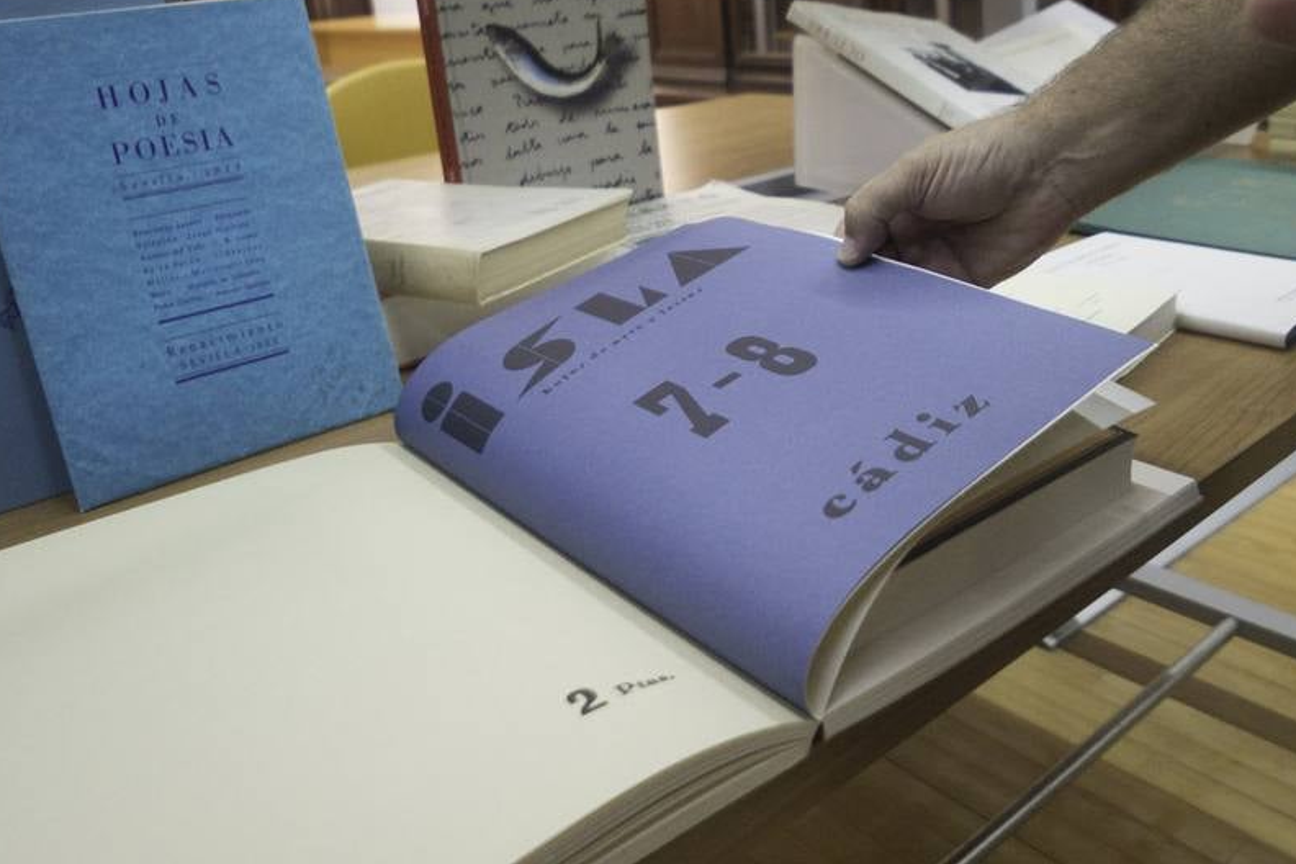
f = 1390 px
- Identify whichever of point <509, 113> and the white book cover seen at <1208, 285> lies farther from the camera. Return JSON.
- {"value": "point <509, 113>"}
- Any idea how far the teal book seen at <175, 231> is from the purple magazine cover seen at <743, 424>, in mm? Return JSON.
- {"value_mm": 299}
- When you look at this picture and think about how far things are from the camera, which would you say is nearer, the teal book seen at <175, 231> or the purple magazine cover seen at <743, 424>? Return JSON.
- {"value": "purple magazine cover"}
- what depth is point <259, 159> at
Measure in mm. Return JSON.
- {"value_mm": 657}
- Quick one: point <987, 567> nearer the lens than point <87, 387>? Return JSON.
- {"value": true}
